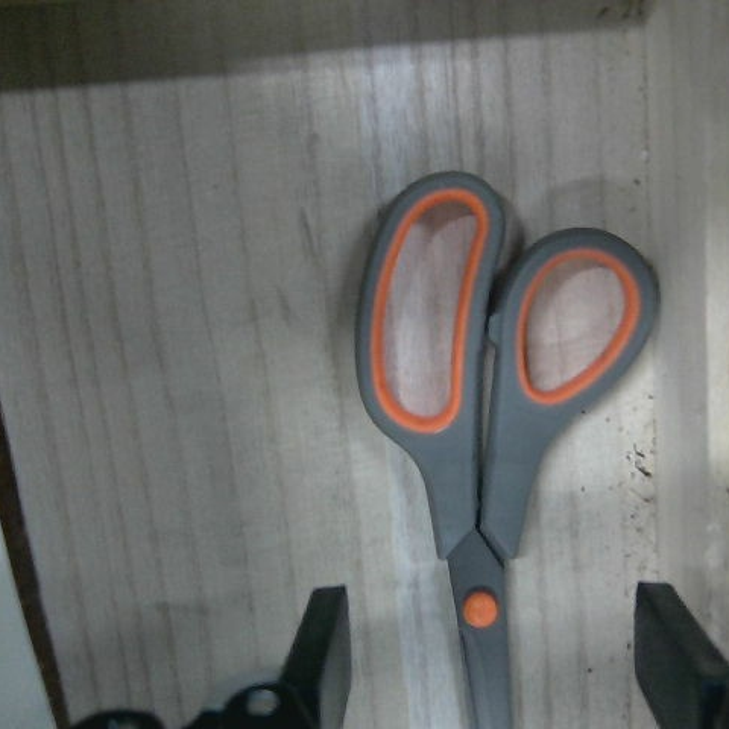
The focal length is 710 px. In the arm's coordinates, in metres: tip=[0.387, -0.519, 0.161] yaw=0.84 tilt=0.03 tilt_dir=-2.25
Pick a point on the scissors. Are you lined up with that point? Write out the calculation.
Scissors: pixel (482, 503)
Spot straight below the gripper: (483, 551)
Offset right in the picture ~ 0.001 m
Offset up in the picture ~ 0.014 m
Picture right, in the arm's axes = (cos(yaw), sin(yaw)) = (cos(0.84), sin(0.84)) = (0.667, 0.745)
Picture up, in the arm's axes = (-sin(yaw), cos(yaw)) = (-0.745, 0.667)
Move = offset right * picture right + offset up * picture up = 0.001 * (0.667, 0.745) + 0.014 * (-0.745, 0.667) = (-0.010, 0.010) m
Target = tip + move = (0.387, -0.519) + (-0.010, 0.010) = (0.377, -0.509) m
Length of the move = sqrt((-0.010)**2 + 0.010**2) = 0.014 m
Lined up (within 0.02 m)? 0.014 < 0.02, so yes
